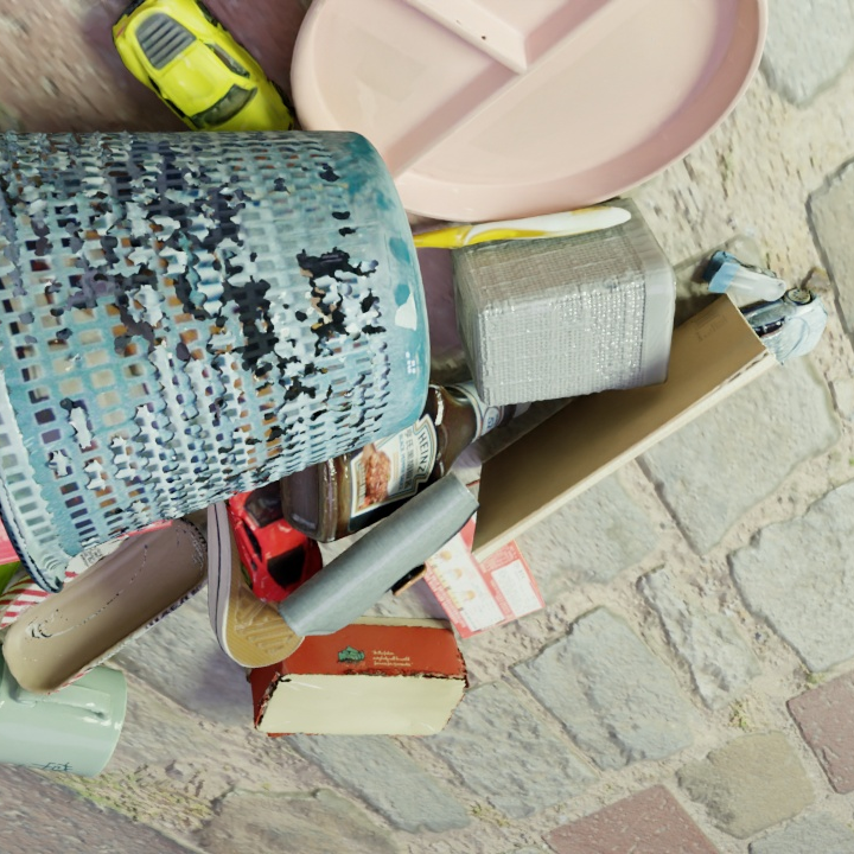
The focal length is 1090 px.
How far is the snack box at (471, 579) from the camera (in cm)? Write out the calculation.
Opposite edges: (466, 522), (523, 617)
Real span ≈ 8.6 cm
Span in the image = √((523 − 466)² + (617 − 522)²) = 111 px
Depth = focal length × real span ÷ span in the image = 1090 × 8.6 ÷ 111 = 84.5 cm
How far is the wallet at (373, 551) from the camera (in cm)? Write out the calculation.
Opposite edges: (294, 631), (467, 488)
Real span ≈ 13.7 cm
Span in the image = √((467 − 294)² + (631 − 488)²) = 224 px
Depth = focal length × real span ÷ span in the image = 1090 × 13.7 ÷ 224 = 66.7 cm
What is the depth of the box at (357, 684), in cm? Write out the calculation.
Opposite edges: (248, 679), (468, 679)
Real span ≈ 17.9 cm
Span in the image = 468 − 248 = 220 px
Depth = focal length × real span ÷ span in the image = 1090 × 17.9 ÷ 220 = 88.7 cm
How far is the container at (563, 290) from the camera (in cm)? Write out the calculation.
Opposite edges: (460, 330), (674, 283)
Real span ≈ 13.2 cm
Span in the image = √((674 − 460)² + (330 − 283)²) = 219 px
Depth = focal length × real span ÷ span in the image = 1090 × 13.2 ÷ 219 = 65.7 cm
